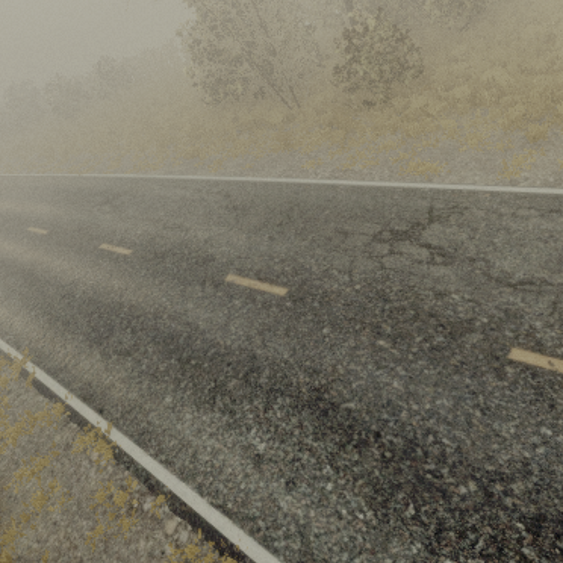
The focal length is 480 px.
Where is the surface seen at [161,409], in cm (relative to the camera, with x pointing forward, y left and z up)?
(876, 208, -211)

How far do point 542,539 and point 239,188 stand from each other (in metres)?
10.6

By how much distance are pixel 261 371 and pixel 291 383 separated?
2.18ft

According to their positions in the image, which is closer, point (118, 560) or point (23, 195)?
point (118, 560)

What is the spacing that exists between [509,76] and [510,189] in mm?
4278

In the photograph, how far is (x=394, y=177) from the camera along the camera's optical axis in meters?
11.1

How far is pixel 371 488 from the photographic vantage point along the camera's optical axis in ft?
20.8

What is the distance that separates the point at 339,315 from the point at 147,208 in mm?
9064

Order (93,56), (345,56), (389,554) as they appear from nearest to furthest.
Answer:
(389,554) < (345,56) < (93,56)

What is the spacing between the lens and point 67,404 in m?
10.0

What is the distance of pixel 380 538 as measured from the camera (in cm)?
595

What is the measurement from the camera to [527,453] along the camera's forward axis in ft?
19.1

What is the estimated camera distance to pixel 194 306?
10358mm

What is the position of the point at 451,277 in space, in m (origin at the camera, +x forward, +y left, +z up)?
(8.01, -2.77, 0.12)

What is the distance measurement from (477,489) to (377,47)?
11559mm

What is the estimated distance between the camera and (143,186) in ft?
55.4

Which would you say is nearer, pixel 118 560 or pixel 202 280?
pixel 118 560

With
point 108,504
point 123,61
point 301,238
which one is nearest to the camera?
point 108,504

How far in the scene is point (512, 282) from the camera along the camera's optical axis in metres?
7.47

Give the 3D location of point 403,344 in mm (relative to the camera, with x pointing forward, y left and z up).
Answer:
(7502, -1812, -867)

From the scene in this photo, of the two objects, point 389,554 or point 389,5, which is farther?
point 389,5

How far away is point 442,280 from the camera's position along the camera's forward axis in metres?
8.05

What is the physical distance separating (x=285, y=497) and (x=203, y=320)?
13.3 ft
